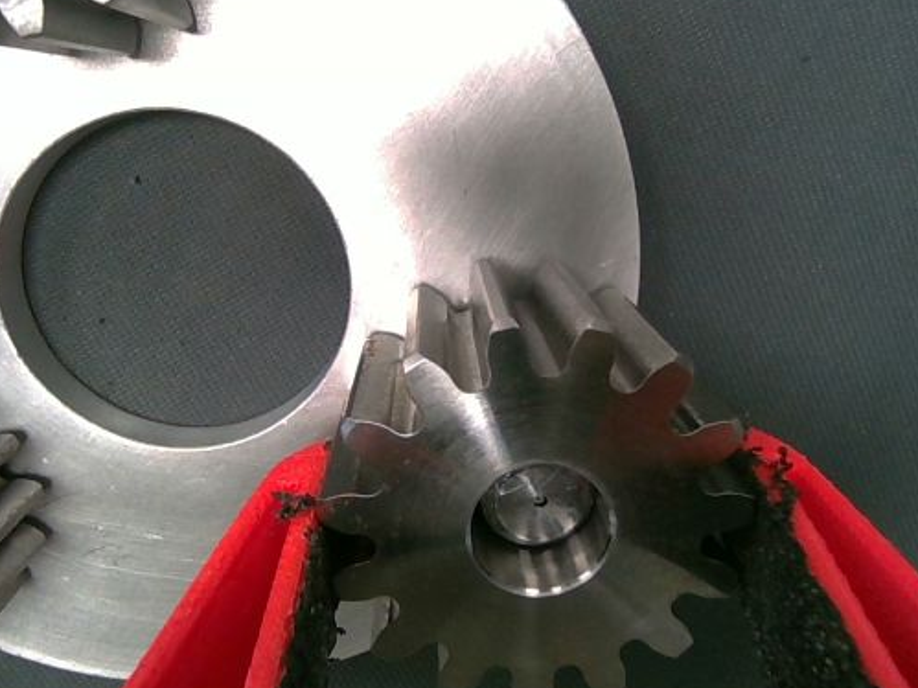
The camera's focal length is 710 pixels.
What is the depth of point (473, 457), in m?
0.075
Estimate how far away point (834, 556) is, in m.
0.071
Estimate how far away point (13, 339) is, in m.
0.102
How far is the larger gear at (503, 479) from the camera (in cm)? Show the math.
Physical size ≈ 4.2 cm
Edge pixels: (341, 427), (701, 544)
Apparent size = √((701 − 341)² + (544 − 427)²) = 379 px
Distance from the camera = focal length × physical size ÷ apparent size = 710 × 4.2 ÷ 379 = 7.9 cm
